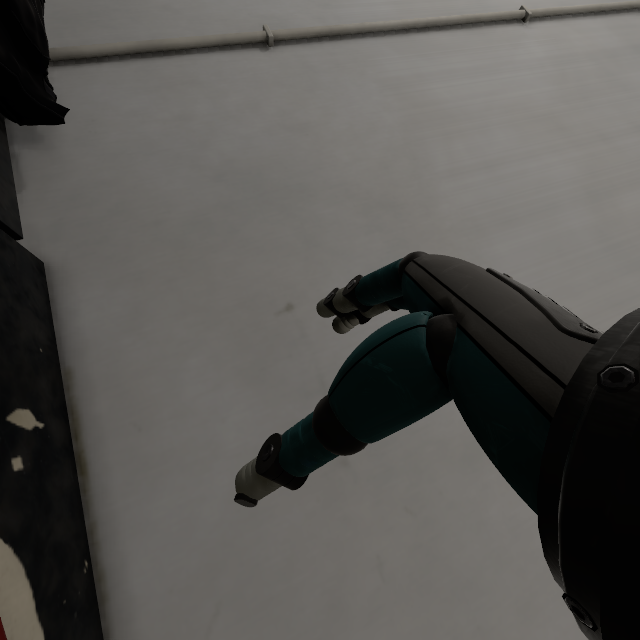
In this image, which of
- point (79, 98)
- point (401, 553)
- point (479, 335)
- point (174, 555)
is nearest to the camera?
point (479, 335)

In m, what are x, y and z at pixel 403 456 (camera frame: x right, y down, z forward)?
(0.131, 0.215, 0.502)

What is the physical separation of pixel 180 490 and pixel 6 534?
7.10 inches

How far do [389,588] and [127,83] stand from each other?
1055 mm

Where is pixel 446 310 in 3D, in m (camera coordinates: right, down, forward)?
(0.032, -0.002, 0.081)

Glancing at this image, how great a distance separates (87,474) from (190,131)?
25.76 inches

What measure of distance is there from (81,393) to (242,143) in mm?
560

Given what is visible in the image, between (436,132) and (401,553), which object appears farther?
(436,132)

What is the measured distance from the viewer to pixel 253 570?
1.392 ft

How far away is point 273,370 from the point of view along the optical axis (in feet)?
1.708

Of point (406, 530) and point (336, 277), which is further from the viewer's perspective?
point (336, 277)

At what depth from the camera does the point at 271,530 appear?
1.453 feet

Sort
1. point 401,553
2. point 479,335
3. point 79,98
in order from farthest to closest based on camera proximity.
point 79,98
point 401,553
point 479,335

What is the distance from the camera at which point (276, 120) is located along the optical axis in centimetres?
71.8

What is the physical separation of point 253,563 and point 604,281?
0.852 m

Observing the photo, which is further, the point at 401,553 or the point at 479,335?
the point at 401,553

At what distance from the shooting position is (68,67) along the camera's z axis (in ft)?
2.256

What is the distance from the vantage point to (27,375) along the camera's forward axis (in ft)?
1.305

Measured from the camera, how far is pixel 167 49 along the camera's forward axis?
2.421ft

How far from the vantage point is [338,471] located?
0.481 meters

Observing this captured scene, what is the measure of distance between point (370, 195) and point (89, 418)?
638 millimetres

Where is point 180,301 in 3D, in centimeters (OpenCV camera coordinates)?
(-23.6, -3.1, 54.0)

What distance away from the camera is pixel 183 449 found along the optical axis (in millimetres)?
463
